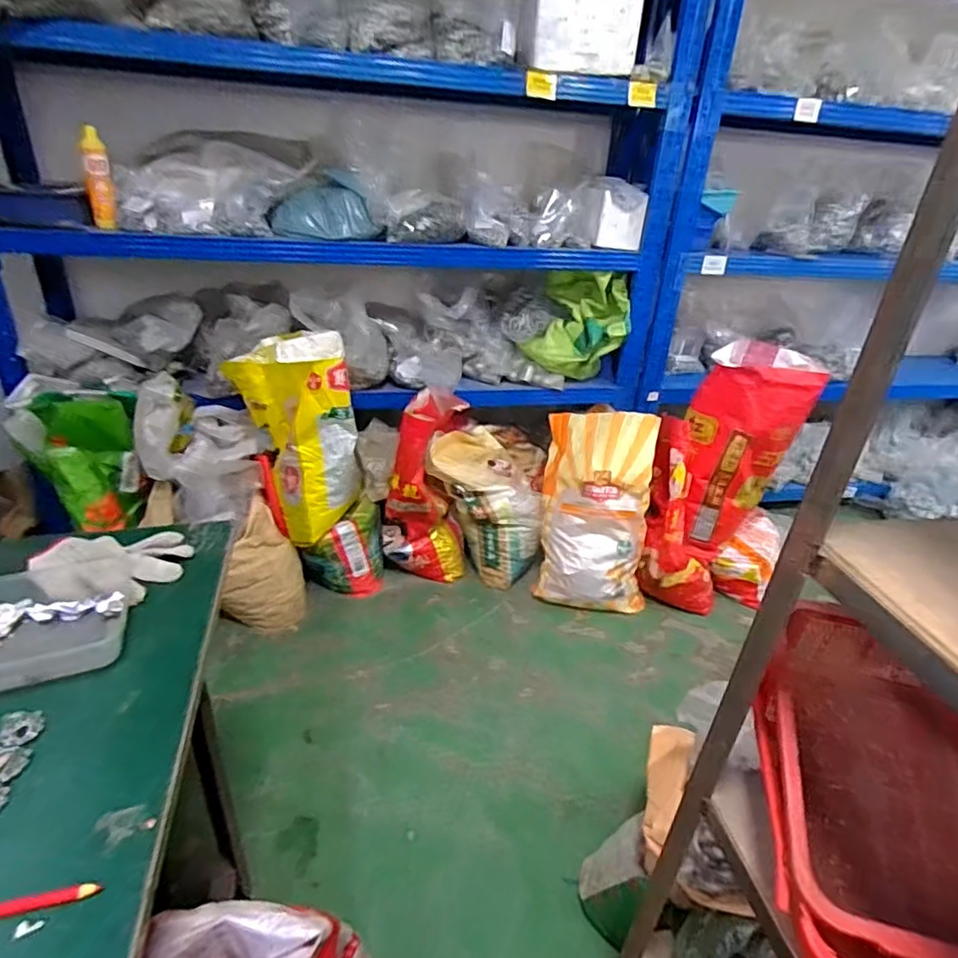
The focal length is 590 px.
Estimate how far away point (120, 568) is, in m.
0.764
